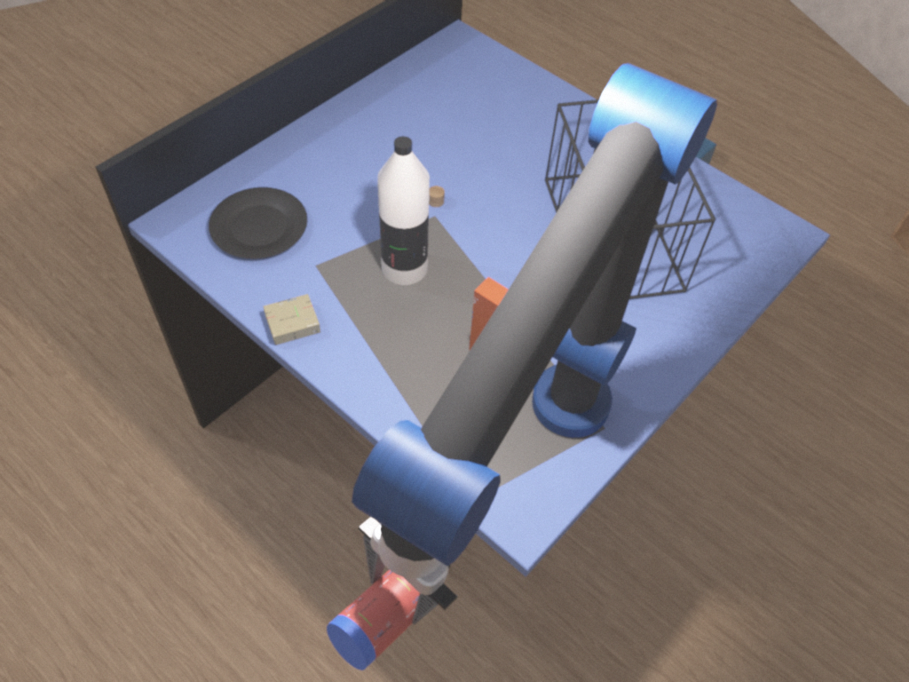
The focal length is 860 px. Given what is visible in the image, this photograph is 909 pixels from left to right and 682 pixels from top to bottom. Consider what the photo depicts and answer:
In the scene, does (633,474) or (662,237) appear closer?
(662,237)

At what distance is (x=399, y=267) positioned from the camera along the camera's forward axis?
158.2 cm

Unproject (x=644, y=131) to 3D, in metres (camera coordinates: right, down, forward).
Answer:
(0.208, -0.229, 0.943)

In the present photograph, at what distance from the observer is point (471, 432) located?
2.746 ft

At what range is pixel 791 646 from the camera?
80.38 inches

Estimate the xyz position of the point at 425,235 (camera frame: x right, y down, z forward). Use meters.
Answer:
(-0.052, -0.189, 1.547)

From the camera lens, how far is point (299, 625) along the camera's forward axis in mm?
2026

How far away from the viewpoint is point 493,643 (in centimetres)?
202.0

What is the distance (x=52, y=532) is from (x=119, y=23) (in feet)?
6.923

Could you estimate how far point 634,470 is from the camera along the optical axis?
229.8 cm

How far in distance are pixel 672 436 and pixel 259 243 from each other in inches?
50.45

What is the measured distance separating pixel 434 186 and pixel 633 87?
2.700ft

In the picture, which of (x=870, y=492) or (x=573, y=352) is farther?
(x=870, y=492)

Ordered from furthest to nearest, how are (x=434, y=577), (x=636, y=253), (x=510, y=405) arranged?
1. (x=636, y=253)
2. (x=434, y=577)
3. (x=510, y=405)

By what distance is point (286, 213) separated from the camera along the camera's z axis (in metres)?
1.709

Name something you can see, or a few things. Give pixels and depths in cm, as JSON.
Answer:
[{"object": "box", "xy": [291, 319], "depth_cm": 153.3}, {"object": "cylinder", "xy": [436, 196], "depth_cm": 172.2}]

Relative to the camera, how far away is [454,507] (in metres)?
0.796

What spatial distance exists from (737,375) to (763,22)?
1.784 m
